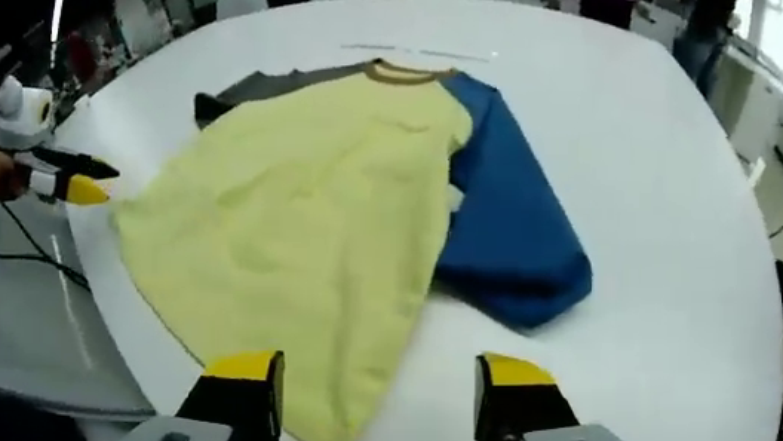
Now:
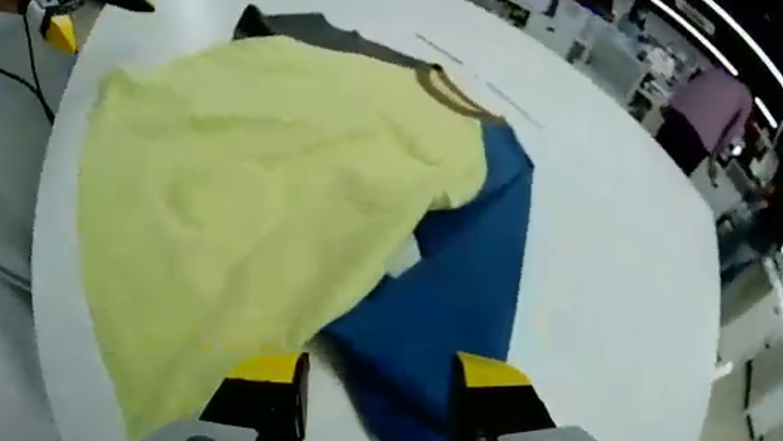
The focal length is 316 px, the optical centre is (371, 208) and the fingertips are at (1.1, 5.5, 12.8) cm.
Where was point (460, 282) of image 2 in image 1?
[502, 191]
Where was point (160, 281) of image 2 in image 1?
[280, 324]
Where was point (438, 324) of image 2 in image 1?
[513, 227]
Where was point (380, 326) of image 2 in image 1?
[476, 247]
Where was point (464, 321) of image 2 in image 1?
[525, 215]
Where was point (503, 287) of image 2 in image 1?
[534, 181]
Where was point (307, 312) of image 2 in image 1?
[416, 268]
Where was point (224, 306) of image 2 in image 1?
[347, 311]
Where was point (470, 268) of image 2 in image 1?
[502, 178]
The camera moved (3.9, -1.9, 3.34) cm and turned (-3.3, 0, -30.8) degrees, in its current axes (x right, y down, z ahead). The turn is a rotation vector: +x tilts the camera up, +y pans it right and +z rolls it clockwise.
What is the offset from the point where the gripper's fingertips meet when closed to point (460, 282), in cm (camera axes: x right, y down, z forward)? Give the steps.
In image 1: (502, 191)
Lens distortion: too large to triangulate
Depth ≈ 18.8 cm
Right of the camera ≈ 5.6 cm
Down from the camera ≈ 4.6 cm
From the fingertips = (right, down, depth) - fingertips = (5.6, 4.6, 18.8) - (1.1, 5.5, 12.8) = (4.5, -0.9, 6.0) cm
If I closed now, would that point be between the fingertips? no
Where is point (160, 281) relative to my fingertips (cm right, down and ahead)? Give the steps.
In image 1: (280, 324)
Lens distortion: too large to triangulate
Depth ≈ 14.9 cm
Right of the camera ≈ -12.1 cm
Down from the camera ≈ 4.2 cm
From the fingertips = (right, down, depth) - fingertips = (-12.1, 4.2, 14.9) - (1.1, 5.5, 12.8) = (-13.2, -1.3, 2.1) cm
If I closed now, would that point be between the fingertips? no
